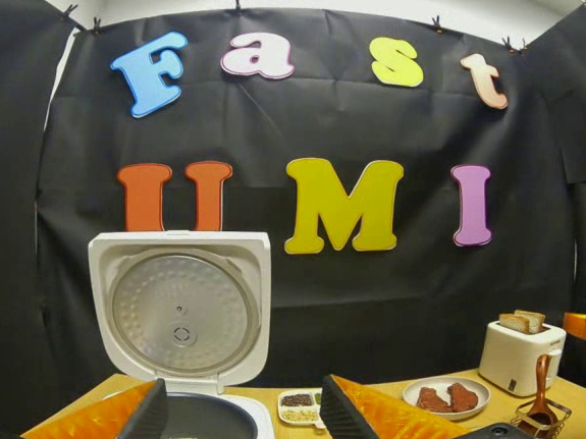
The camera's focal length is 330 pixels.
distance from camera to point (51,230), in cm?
71.1
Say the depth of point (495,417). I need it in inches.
16.0
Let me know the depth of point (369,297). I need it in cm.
84.6
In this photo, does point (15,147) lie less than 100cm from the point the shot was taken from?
Yes.
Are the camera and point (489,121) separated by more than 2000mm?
No.
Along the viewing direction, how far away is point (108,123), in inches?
30.9
